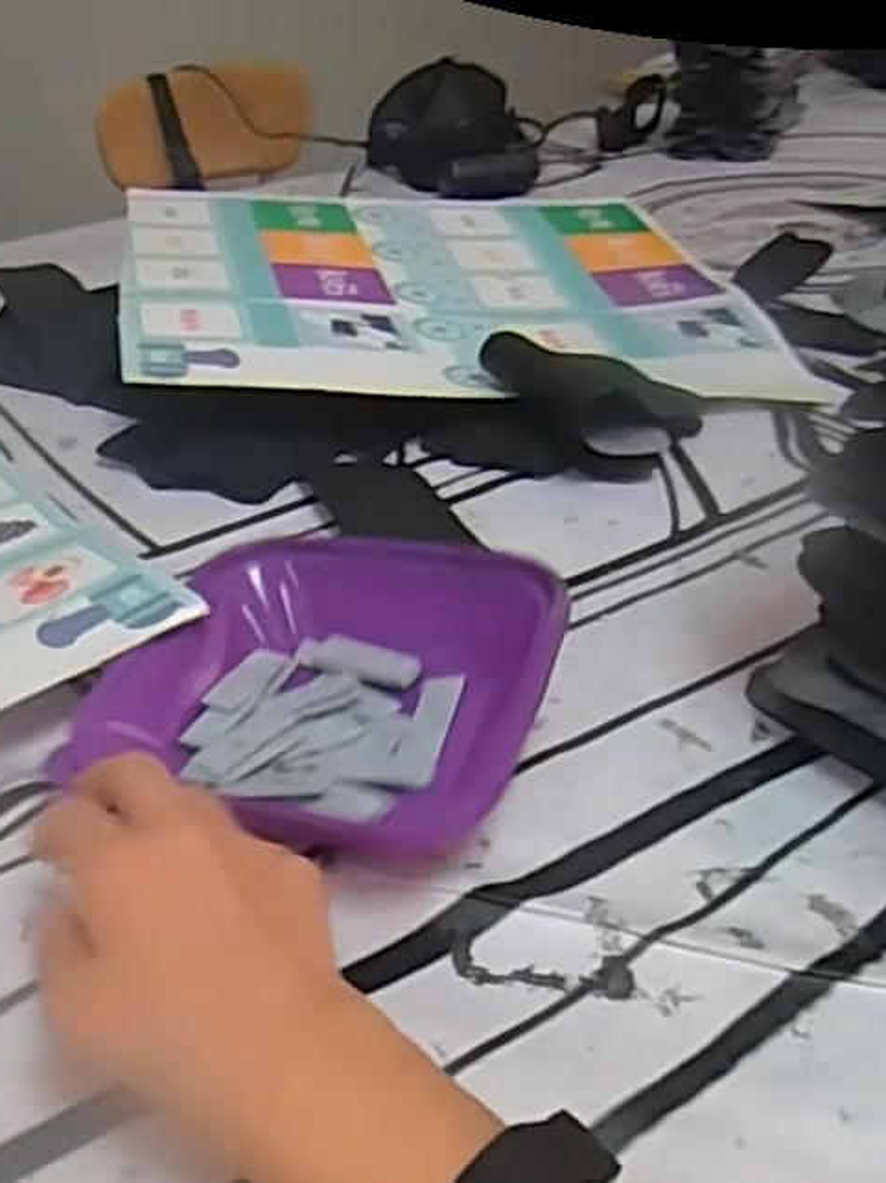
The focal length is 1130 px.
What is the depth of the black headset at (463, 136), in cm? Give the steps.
Edge pixels: (365, 149), (537, 149)
Real size ~ 18.8 cm
Size in the image = 537 - 365 = 172 px
Depth = focal length * real size / size in the image = 1130 * 18.8 / 172 = 123.5 cm
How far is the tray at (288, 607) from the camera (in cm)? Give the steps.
Edge pixels: (80, 702), (544, 699)
Real size ~ 20.3 cm
Size in the image = sqrt((544 - 80)**2 + (702 - 699)**2) = 464 px
Depth = focal length * real size / size in the image = 1130 * 20.3 / 464 = 49.4 cm
